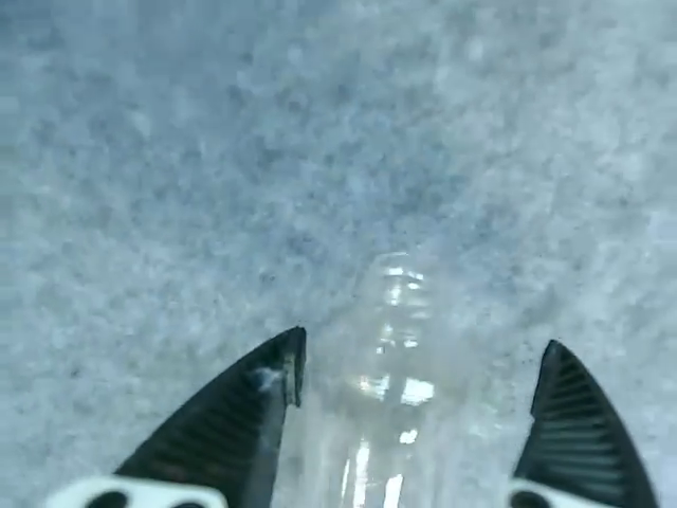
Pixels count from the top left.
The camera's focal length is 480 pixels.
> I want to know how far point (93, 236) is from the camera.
0.128 metres
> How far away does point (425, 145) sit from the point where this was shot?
0.114 metres
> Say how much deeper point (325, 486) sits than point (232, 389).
0.067 metres
